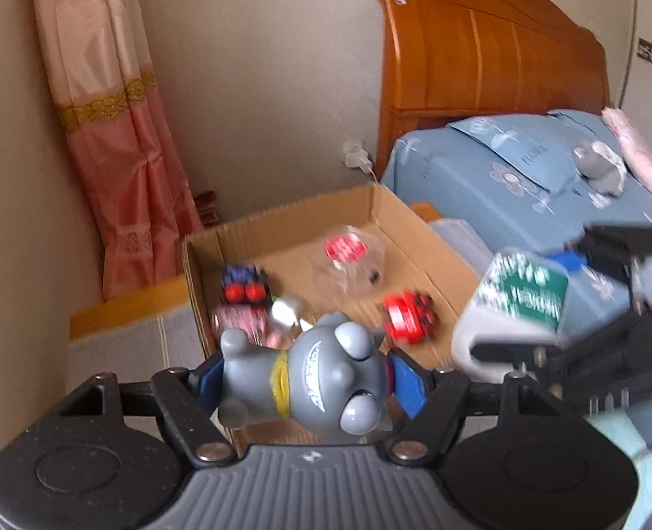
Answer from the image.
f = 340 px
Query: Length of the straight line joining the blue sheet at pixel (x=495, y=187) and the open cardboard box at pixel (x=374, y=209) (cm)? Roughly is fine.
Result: 54 cm.
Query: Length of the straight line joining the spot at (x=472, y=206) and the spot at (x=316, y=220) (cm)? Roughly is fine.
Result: 54 cm.
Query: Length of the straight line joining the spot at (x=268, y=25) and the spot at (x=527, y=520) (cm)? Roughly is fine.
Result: 109 cm.
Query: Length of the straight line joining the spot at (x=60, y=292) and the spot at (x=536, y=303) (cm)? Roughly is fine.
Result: 63 cm.
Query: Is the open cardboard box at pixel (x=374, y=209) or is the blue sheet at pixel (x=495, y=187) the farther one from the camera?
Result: The blue sheet.
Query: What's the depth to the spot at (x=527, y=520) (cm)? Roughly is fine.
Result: 4 cm.
